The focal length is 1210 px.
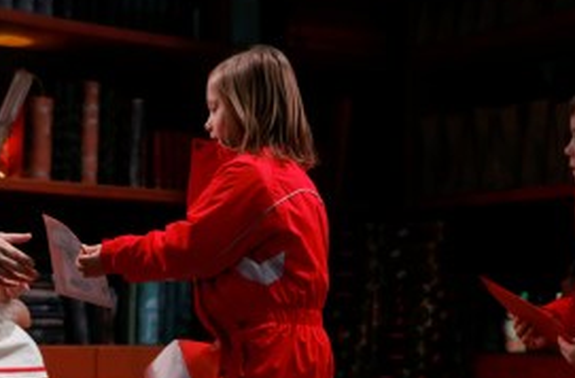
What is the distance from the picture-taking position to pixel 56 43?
13.1 feet

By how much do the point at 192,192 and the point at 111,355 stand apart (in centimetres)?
167

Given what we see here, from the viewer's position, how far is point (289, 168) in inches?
86.6

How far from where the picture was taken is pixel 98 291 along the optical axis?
2.19m

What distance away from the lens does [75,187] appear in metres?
3.79

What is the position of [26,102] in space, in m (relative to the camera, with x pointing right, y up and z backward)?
(-0.82, 0.27, -3.79)

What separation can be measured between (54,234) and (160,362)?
0.31 m

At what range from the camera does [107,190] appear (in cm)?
387

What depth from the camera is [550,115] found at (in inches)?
148

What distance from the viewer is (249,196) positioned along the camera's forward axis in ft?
6.79

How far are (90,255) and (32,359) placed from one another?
357 mm

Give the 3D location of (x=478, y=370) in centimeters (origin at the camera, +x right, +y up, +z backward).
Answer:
(61, -59, -390)

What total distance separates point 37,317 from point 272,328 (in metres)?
1.88

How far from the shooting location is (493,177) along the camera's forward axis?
3.92 m

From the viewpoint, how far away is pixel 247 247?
6.83ft

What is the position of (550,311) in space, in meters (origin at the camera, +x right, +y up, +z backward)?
(0.44, -0.20, -2.02)
